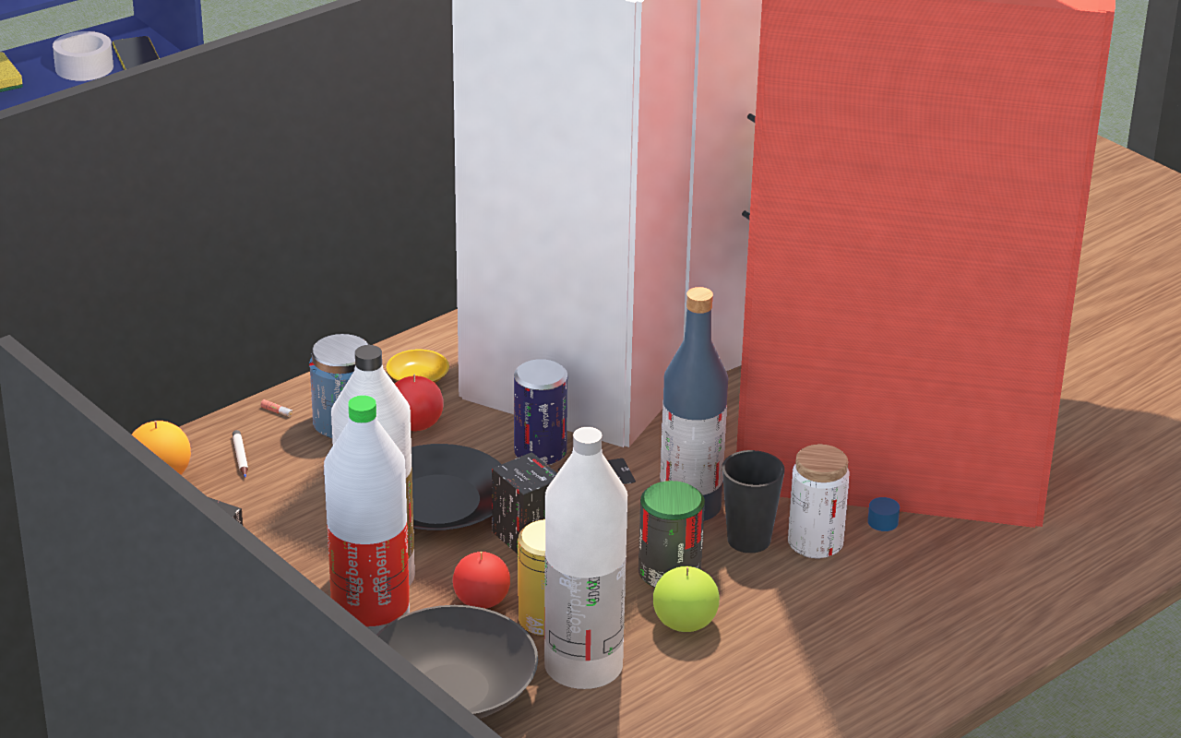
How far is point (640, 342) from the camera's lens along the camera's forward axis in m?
3.130

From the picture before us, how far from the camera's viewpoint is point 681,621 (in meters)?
2.847

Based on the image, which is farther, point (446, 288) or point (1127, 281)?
point (446, 288)

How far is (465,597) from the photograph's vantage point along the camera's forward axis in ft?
9.465

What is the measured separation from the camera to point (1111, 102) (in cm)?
586.8

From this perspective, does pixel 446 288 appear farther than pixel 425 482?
Yes

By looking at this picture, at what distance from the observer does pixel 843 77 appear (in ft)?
9.132

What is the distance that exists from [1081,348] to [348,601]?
1.139m

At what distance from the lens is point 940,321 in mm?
2928

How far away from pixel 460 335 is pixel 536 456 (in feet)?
0.936

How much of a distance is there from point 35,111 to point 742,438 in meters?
0.972

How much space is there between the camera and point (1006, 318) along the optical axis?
9.548 feet

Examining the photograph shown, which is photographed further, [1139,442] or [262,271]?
[262,271]

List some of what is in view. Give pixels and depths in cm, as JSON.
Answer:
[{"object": "jar", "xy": [818, 501], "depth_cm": 294.8}, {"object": "can", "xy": [541, 410], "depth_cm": 310.0}]

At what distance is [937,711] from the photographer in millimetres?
2774

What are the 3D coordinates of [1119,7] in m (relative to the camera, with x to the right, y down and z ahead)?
(1.319, -0.901, 6.303)

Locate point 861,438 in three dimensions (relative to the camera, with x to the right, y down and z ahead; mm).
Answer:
(325, 84, 3036)

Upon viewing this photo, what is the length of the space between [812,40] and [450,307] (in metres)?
1.173
